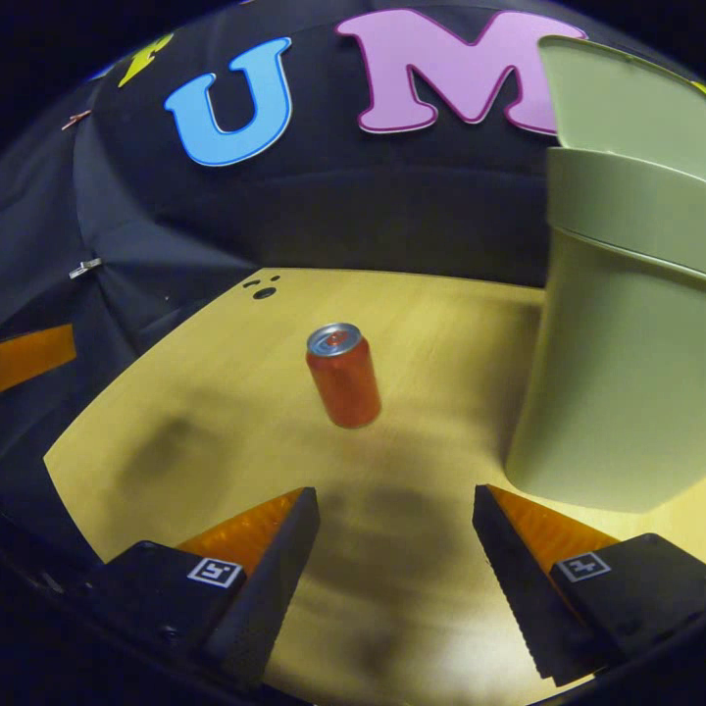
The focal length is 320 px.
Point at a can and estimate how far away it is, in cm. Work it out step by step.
Location: (343, 375)
Endpoints: (316, 385), (373, 366)
Size in the image = √((373 - 316)² + (385 - 366)²) = 60 px
Physical size ≈ 5.8 cm
Distance from the camera = focal length · physical size / size in the image = 320 · 5.8 / 60 = 30.9 cm
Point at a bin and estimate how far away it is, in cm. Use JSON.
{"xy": [645, 372], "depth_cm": 11.8}
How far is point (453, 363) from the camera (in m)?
0.398
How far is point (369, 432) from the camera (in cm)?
33.0
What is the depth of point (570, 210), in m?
0.096
